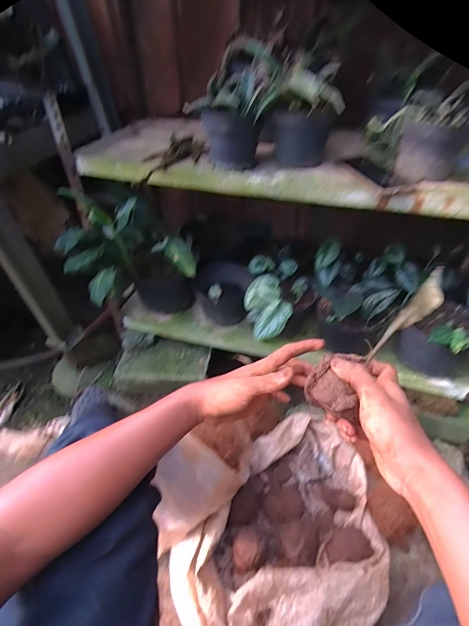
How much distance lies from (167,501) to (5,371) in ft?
2.787

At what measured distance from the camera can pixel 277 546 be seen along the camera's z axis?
67.1cm

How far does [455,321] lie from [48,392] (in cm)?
117.3

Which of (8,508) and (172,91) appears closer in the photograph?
(8,508)

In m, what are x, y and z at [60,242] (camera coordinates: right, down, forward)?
(-0.389, -0.157, 0.750)

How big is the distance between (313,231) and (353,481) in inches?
30.67

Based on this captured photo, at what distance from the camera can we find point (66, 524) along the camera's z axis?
323mm

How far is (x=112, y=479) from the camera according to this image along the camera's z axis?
35.0 cm

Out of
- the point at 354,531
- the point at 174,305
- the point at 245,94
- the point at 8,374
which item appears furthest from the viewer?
the point at 8,374

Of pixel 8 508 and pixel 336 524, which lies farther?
pixel 336 524

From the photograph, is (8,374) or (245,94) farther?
(8,374)

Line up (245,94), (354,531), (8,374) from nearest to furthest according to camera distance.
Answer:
(245,94)
(354,531)
(8,374)

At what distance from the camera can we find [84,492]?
33.5 centimetres

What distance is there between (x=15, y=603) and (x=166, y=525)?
14.24 inches

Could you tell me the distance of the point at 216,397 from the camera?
38.3cm

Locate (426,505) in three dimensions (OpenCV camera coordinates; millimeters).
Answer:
(160, 161, 280)

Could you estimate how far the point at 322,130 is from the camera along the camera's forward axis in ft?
2.036

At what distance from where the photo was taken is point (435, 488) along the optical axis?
273 mm

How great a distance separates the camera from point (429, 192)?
562mm

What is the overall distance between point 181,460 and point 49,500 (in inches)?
13.37

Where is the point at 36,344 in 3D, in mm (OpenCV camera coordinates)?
(-729, 114, 1233)

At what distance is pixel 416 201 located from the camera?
572mm

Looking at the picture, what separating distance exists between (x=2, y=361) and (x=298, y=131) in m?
1.213
